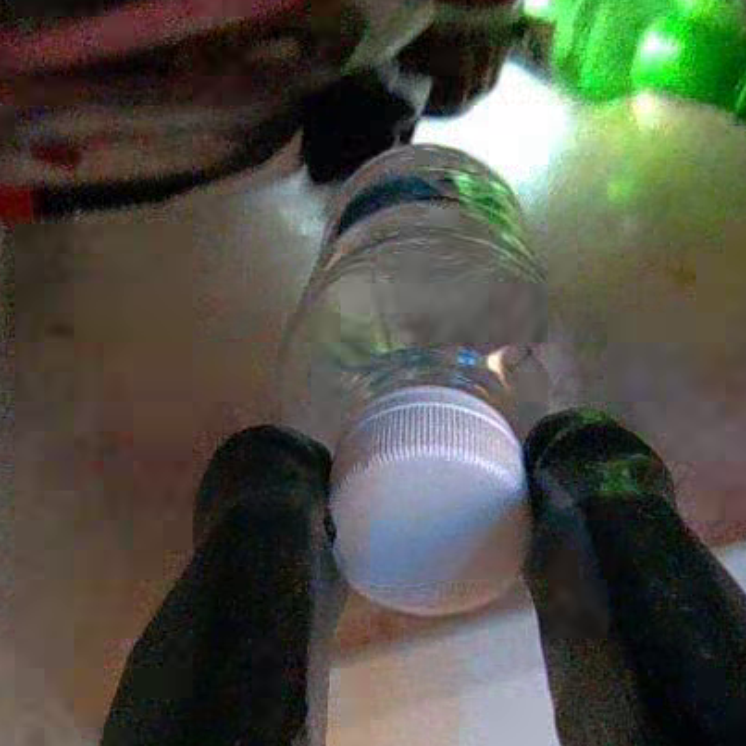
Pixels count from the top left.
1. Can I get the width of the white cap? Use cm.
2.3cm
